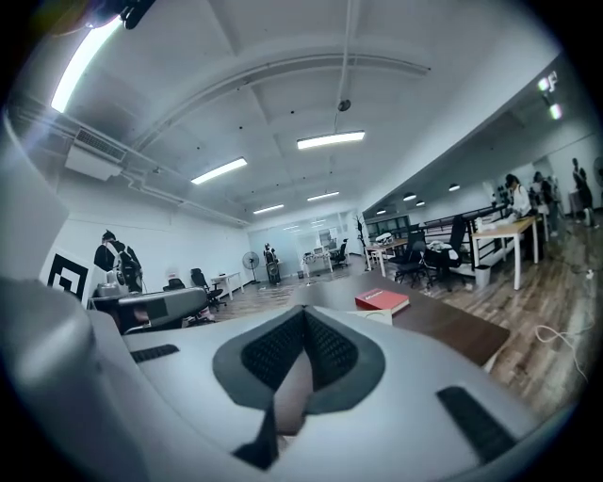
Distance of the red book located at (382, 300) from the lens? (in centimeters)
Approx. 60.7 centimeters
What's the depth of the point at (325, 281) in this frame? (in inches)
Approx. 157.6 inches
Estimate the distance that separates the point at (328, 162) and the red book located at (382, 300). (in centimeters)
Approx. 436.3 centimeters
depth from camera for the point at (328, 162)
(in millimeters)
Approx. 4056 millimeters
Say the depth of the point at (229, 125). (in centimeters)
Approx. 207.1 centimeters
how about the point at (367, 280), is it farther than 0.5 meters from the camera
Yes
